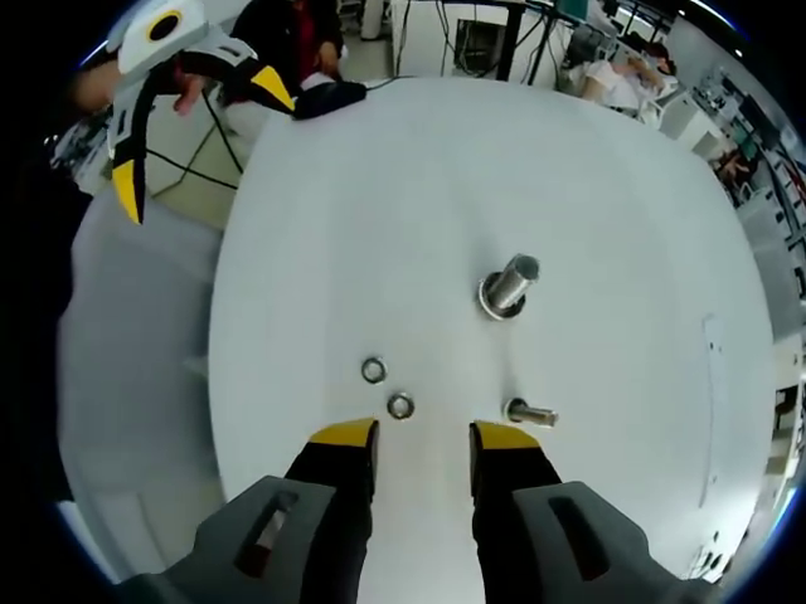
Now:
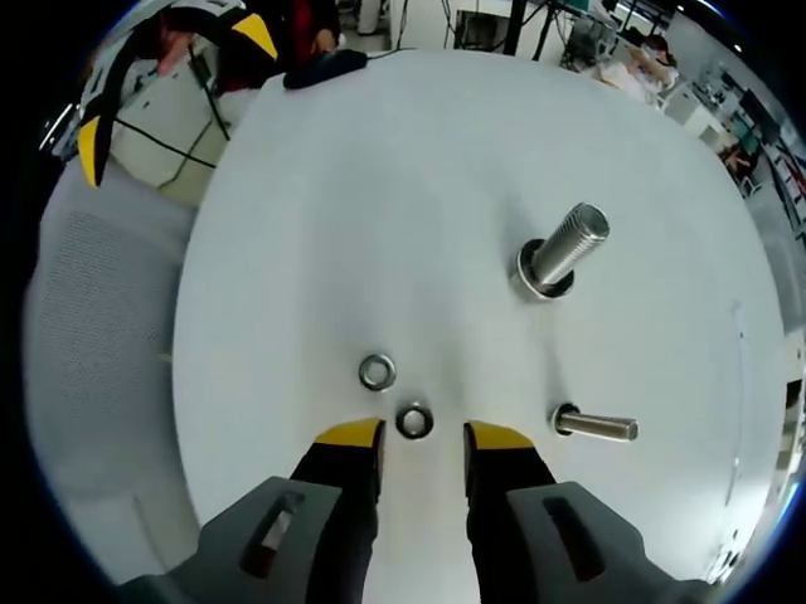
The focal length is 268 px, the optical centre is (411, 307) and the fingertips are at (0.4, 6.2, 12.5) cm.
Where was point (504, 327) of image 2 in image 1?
[468, 340]
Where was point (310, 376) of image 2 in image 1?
[323, 374]
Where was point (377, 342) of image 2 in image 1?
[372, 349]
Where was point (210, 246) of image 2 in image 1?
[238, 269]
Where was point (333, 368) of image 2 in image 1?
[338, 369]
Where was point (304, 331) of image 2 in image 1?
[318, 341]
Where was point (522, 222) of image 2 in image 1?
[491, 249]
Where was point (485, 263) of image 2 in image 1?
[456, 289]
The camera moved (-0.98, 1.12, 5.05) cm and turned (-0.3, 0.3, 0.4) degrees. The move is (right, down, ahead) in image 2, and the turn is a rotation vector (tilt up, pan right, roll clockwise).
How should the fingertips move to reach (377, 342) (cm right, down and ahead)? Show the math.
Same point in image 1: (372, 349)
Lens distortion: small
Corrected for the turn = (372, 349) rotated by (0.3, -0.3, -0.4) degrees = (371, 348)
Parallax in x = 371 - 377 = -6 px, too small to triangulate
Depth by eye: about 13.6 cm
Right of the camera = (x - centre x) * depth / focal length = (377 - 411) * 13.6 / 268 = -1.7 cm
Down from the camera = (y - centre y) * depth / focal length = (342 - 307) * 13.6 / 268 = 1.8 cm
Offset = (right, down, depth) - fingertips = (-1.7, 1.8, 13.6) - (0.4, 6.2, 12.5) = (-2.1, -4.4, 1.1) cm
Would closing now pinch that exact spot? no
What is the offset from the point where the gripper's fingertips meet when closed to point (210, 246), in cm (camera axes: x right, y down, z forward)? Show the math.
Same point in image 1: (238, 269)
Lens distortion: too large to triangulate
Depth by eye: about 15.8 cm
Right of the camera: about -15.3 cm
Down from the camera: about -4.7 cm
Offset = (right, down, depth) - fingertips = (-15.3, -4.7, 15.8) - (0.4, 6.2, 12.5) = (-15.7, -10.9, 3.3) cm
Would closing now pinch that exact spot? no
